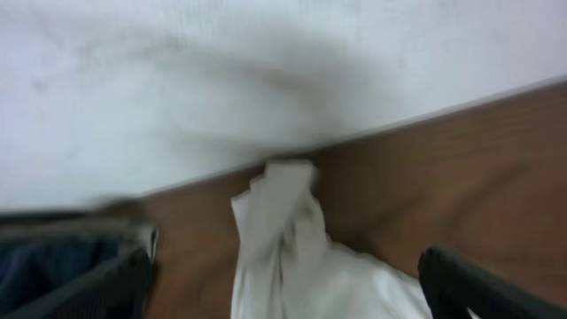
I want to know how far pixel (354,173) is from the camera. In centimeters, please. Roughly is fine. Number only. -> 25
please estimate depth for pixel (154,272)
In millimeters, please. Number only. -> 241
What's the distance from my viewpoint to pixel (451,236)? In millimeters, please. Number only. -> 214
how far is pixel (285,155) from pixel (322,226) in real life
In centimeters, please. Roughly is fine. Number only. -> 8
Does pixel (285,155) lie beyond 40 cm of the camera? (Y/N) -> N
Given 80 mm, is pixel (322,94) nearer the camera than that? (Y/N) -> N
